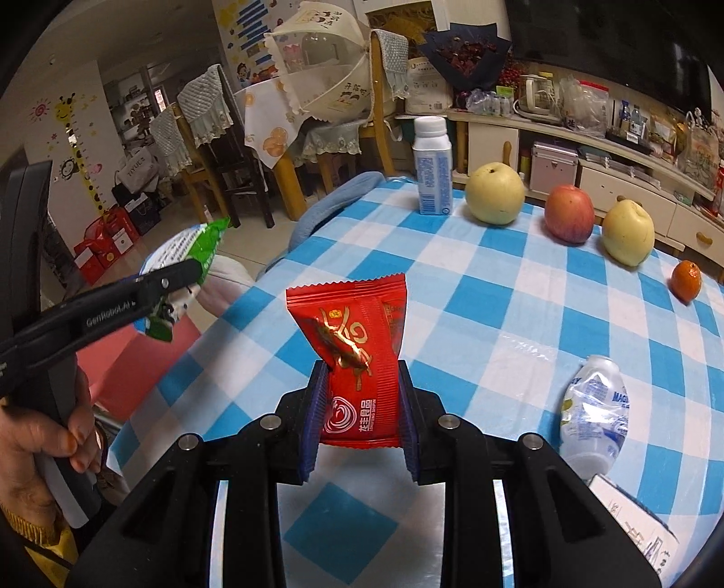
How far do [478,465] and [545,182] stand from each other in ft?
4.331

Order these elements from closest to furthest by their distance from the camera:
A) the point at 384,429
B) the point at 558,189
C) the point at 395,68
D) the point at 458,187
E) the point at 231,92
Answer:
1. the point at 384,429
2. the point at 558,189
3. the point at 231,92
4. the point at 395,68
5. the point at 458,187

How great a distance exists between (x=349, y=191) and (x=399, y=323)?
0.383 metres

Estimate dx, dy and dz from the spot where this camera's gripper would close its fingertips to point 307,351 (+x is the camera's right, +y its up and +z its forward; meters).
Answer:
(-0.051, -0.009, 0.110)

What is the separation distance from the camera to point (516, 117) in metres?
0.892

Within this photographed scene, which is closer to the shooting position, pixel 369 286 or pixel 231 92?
pixel 369 286

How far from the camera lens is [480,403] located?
178 mm

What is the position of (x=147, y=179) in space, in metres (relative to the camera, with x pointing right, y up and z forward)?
(-2.353, 1.301, 2.124)

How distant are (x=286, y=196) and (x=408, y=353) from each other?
133.8cm

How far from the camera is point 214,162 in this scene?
4.245ft

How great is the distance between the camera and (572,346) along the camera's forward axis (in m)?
0.188

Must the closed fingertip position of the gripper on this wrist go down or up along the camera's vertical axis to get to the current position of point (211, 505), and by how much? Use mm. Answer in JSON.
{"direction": "down", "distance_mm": 19}

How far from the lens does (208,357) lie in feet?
0.826

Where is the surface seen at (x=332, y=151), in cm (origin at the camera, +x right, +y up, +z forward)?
(-16.5, 77.9, 131.0)

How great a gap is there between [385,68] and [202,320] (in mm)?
1350

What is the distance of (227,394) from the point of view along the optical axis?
0.217 m

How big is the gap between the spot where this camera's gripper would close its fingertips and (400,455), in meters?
0.079

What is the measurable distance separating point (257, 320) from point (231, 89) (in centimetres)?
122.1

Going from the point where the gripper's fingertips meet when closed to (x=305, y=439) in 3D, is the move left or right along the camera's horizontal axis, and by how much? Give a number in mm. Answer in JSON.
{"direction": "left", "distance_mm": 18}

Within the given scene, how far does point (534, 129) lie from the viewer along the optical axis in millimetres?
863

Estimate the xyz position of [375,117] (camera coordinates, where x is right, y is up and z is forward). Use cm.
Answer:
(5.4, 85.9, 111.5)

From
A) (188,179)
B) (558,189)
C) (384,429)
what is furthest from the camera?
(188,179)

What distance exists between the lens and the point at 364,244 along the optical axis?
34.1cm

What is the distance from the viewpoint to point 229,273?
1.122 feet

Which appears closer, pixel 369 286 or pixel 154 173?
pixel 369 286

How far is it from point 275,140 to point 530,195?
47.60 inches

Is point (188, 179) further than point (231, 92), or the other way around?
point (188, 179)
